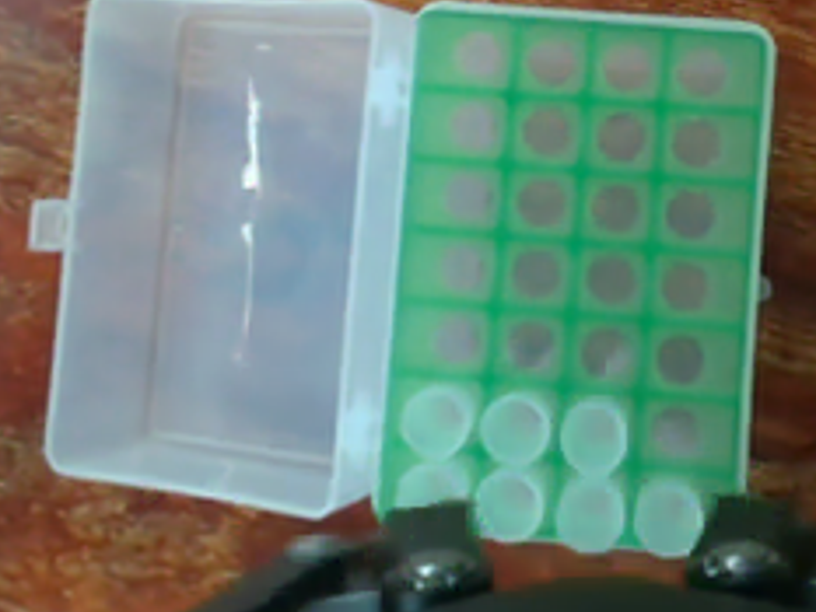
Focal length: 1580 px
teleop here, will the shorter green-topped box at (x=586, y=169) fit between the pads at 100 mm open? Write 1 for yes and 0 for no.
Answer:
1
